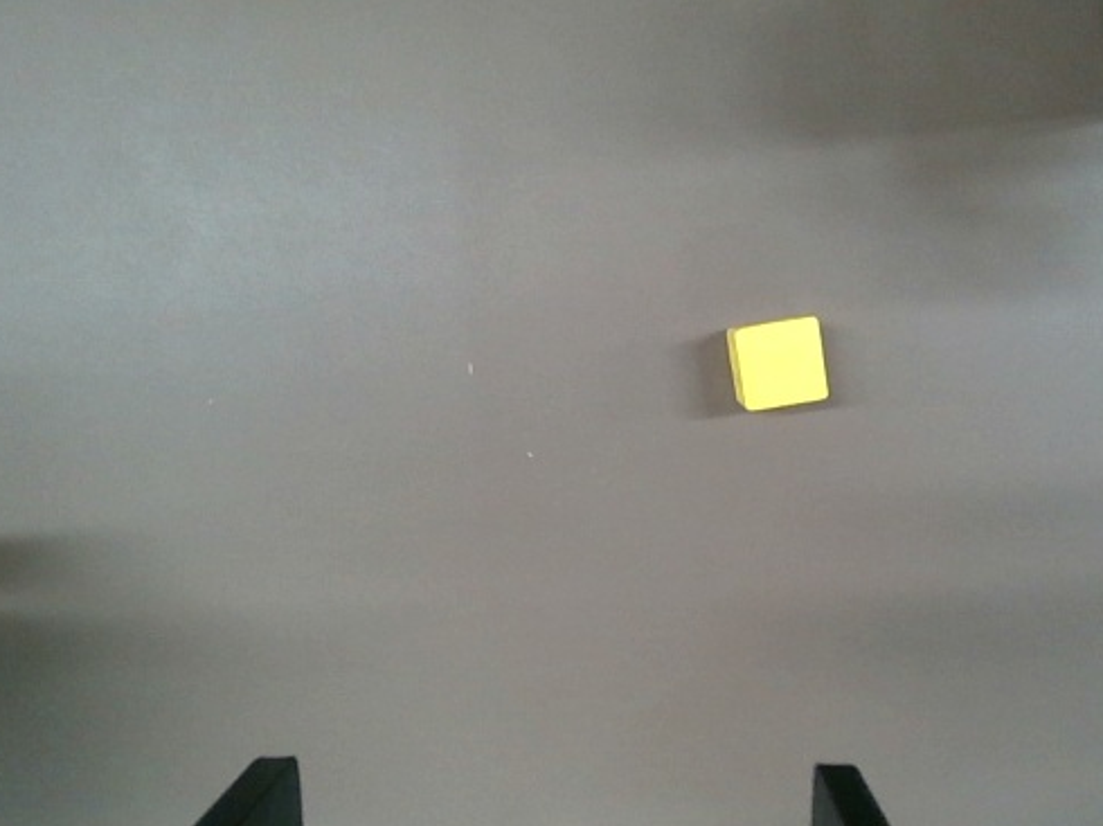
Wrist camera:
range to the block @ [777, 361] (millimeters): 513
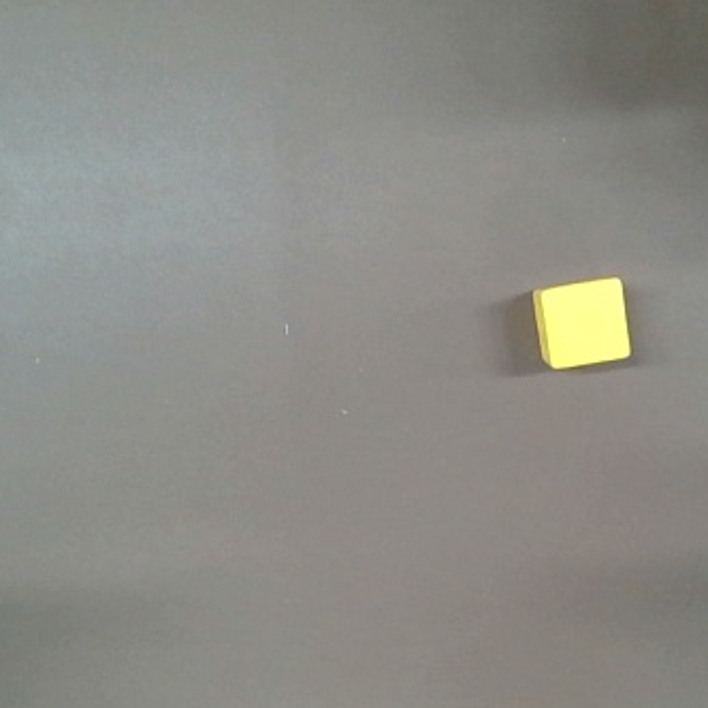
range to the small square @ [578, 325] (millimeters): 505
